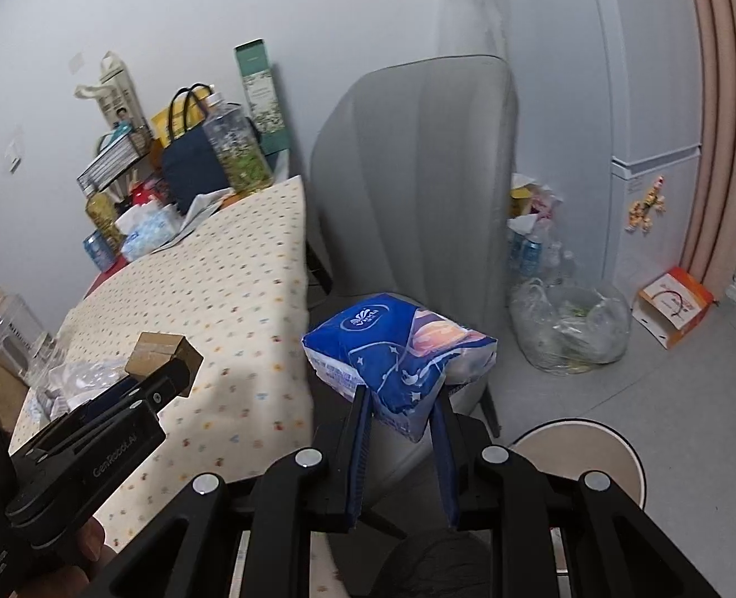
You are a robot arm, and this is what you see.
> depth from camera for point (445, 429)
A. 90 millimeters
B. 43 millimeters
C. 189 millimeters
A
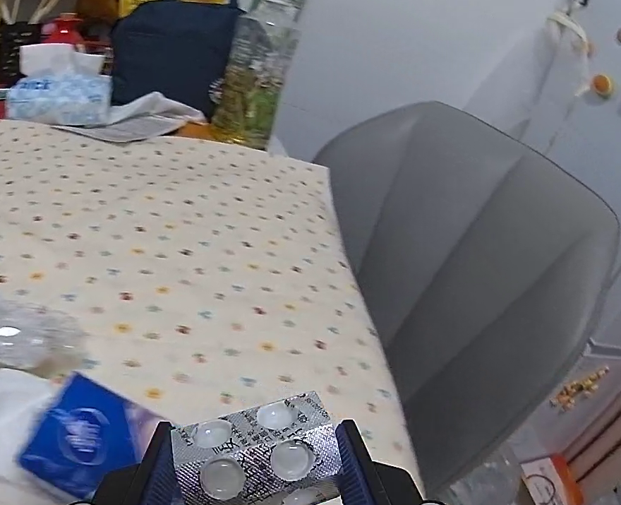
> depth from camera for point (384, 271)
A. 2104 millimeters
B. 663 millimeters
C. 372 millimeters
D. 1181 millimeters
B
